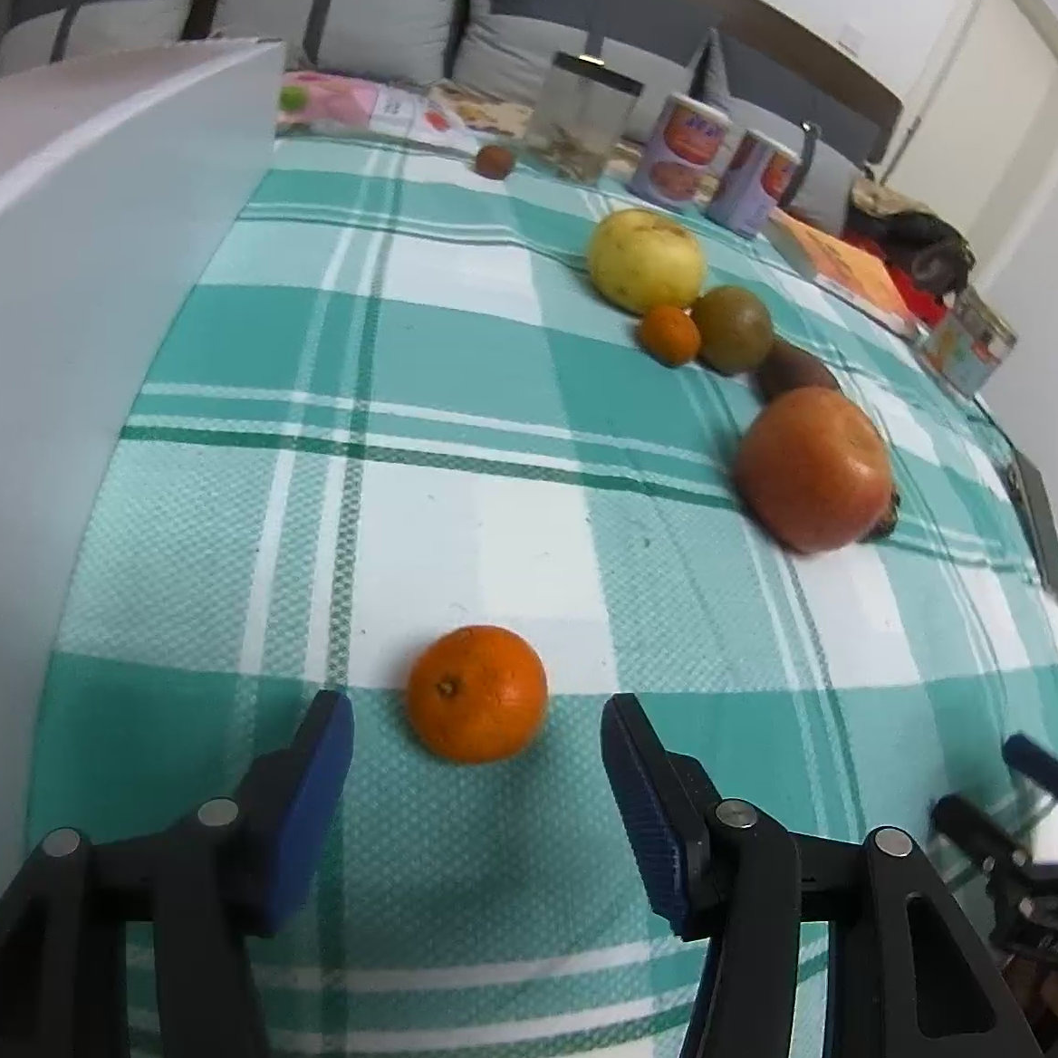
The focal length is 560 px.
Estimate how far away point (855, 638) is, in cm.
19.2
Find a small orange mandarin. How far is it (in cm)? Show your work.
Pixel: (477, 693)
Opposite edges: (404, 711), (547, 678)
Apparent size = sqrt((547 - 404)**2 + (711 - 678)**2) = 147 px
Physical size ~ 3.4 cm
Depth = focal length * physical size / apparent size = 560 * 3.4 / 147 = 13.0 cm
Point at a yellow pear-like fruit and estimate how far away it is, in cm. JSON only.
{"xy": [647, 260], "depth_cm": 24.6}
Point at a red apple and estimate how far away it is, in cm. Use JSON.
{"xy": [814, 468], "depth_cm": 18.0}
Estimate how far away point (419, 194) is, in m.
0.313
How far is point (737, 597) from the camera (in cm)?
18.5
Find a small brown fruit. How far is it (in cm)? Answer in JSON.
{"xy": [493, 160], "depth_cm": 35.2}
